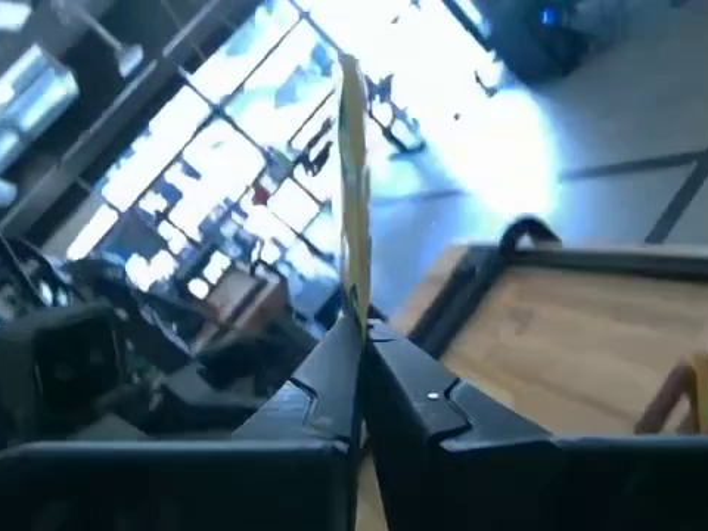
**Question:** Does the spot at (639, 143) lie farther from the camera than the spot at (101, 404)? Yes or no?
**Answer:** Yes

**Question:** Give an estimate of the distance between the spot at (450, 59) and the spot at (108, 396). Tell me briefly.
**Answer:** The spot at (450, 59) and the spot at (108, 396) sit about 15.0ft from each other.

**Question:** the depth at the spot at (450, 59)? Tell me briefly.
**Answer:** Looking through the camera, the spot at (450, 59) is about 14.1ft away.

